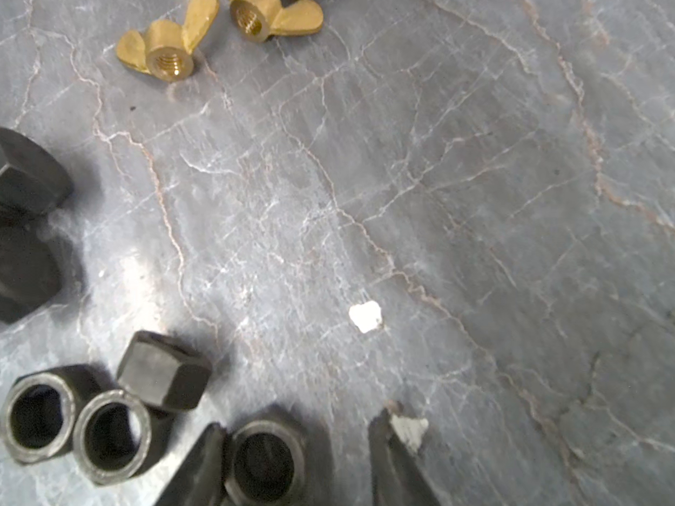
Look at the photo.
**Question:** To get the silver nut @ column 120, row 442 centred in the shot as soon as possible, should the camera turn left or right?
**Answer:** left

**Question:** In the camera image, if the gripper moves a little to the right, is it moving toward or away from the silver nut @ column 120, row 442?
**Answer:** away from

